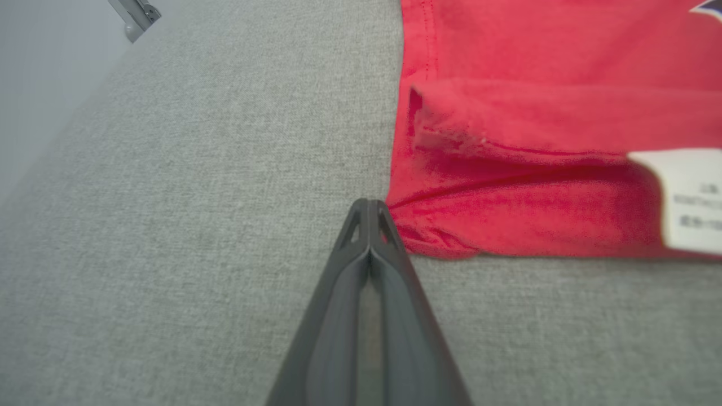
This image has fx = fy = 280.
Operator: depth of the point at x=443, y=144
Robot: Close to 96 mm.
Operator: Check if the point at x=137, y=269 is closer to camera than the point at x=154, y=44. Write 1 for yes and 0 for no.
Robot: 1
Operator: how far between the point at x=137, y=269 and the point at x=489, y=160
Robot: My estimate is 144 mm.
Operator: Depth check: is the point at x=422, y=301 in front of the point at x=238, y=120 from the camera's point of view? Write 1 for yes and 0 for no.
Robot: 1
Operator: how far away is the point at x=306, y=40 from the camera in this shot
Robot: That's 168 mm.
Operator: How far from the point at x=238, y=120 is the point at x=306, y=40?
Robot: It comes to 70 mm.
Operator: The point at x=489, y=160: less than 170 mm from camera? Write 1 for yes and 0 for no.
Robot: 1
